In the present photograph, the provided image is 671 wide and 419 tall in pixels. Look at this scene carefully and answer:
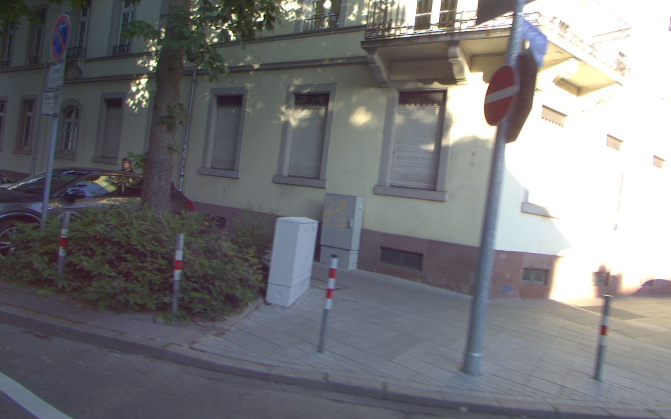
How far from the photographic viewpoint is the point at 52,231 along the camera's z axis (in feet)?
18.4

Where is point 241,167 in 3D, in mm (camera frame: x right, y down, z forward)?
(-2352, -1015, 11229)

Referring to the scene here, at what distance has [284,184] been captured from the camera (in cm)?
1036

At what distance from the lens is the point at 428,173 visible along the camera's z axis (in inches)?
343

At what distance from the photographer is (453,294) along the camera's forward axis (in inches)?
309

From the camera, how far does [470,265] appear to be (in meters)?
7.92

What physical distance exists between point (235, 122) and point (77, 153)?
24.5ft

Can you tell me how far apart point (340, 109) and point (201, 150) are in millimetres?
4497

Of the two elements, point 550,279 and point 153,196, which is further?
point 550,279

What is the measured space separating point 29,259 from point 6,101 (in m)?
17.5

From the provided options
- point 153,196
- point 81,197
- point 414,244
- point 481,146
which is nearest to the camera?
point 153,196

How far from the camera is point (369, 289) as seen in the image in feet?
24.7

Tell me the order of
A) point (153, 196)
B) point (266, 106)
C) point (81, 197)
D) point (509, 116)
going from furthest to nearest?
point (266, 106)
point (81, 197)
point (153, 196)
point (509, 116)

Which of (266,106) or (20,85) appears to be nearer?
(266,106)

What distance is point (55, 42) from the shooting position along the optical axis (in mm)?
5969

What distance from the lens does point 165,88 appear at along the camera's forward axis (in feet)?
19.7

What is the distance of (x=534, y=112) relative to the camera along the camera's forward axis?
13.0 feet

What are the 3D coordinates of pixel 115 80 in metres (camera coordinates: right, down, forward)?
(-7.05, -4.01, 14.48)

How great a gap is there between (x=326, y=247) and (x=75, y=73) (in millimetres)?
12562

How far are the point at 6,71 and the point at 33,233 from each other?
18.1m

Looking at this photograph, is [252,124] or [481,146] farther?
[252,124]

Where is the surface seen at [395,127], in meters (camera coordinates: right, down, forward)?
(1.25, -1.63, 9.04)

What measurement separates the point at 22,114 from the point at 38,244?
53.4 ft
